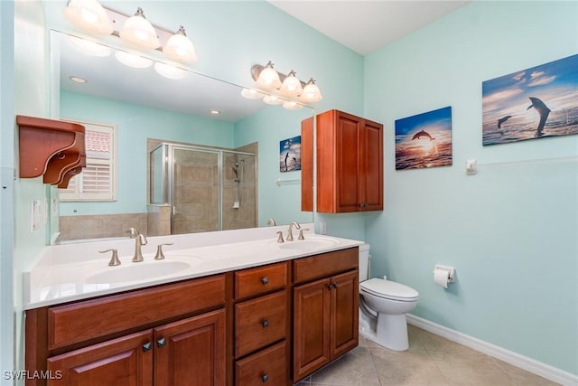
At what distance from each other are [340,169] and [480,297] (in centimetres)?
151

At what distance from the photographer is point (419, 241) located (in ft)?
7.86

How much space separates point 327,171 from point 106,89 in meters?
1.63

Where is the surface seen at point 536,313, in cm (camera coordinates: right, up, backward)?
(172, -83, -176)

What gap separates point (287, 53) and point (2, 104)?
195 centimetres

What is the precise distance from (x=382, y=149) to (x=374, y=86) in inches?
28.1

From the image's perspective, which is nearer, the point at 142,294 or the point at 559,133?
the point at 142,294

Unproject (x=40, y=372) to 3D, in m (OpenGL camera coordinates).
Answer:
(-0.84, -0.61, -0.85)

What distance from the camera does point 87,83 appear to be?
1377 mm

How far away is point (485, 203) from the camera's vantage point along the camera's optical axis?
1.99 m

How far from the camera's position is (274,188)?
2.14 meters

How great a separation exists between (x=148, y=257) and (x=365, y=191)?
1.88m

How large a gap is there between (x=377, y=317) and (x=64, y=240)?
2262 millimetres

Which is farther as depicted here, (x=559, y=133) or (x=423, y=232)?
(x=423, y=232)

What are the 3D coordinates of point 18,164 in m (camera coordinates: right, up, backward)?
(-0.81, 0.09, -0.76)

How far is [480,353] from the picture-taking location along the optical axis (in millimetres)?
1964

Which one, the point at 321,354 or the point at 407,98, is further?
the point at 407,98

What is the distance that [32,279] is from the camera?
900mm

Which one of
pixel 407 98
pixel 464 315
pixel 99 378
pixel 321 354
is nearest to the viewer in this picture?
pixel 99 378

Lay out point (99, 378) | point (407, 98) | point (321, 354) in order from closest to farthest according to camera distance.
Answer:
1. point (99, 378)
2. point (321, 354)
3. point (407, 98)

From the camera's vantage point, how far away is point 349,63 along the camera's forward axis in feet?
8.86

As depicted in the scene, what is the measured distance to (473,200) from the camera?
2055 millimetres

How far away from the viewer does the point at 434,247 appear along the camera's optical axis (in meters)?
2.29
